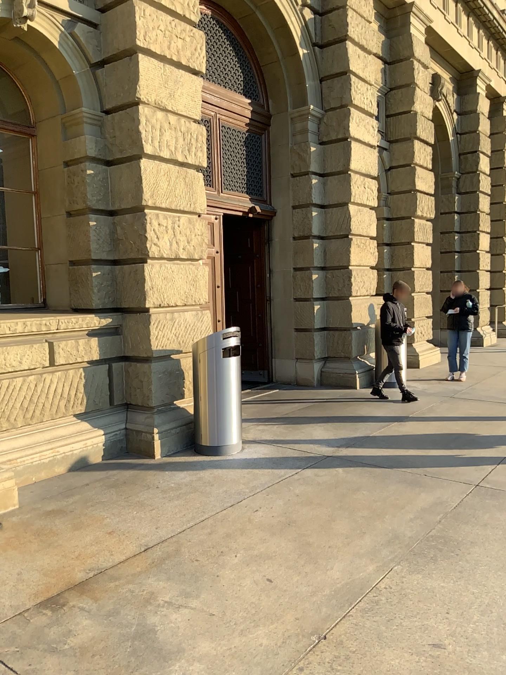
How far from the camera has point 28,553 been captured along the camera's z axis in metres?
3.54

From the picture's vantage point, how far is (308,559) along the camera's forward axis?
11.1 feet

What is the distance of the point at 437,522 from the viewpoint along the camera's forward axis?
3844 millimetres

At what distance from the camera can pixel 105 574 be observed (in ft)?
10.6

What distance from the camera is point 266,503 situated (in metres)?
4.27

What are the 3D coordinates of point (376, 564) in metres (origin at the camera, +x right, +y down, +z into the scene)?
(0.74, 1.38, 3.30)

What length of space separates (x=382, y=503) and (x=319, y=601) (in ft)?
4.66

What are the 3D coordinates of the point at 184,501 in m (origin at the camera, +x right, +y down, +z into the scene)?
(-0.53, 1.33, 4.37)

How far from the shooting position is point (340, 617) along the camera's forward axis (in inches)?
110

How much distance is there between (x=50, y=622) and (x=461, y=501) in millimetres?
2922

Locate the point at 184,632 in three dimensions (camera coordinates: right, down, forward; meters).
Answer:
(-0.32, 1.45, 2.69)

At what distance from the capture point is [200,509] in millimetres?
4199

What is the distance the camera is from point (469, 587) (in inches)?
119

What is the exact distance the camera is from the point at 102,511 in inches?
164
